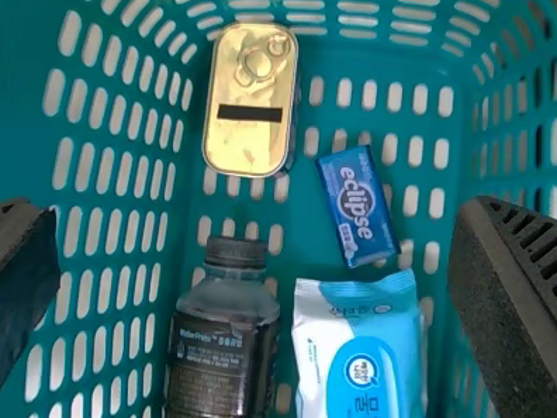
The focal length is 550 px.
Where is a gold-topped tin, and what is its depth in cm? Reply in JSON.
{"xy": [252, 102], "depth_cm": 35.3}
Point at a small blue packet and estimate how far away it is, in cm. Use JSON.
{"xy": [359, 203], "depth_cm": 36.3}
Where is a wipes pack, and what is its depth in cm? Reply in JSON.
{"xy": [365, 400], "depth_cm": 32.1}
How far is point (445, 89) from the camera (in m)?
0.386
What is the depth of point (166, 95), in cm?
35.7
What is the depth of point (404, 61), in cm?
39.0
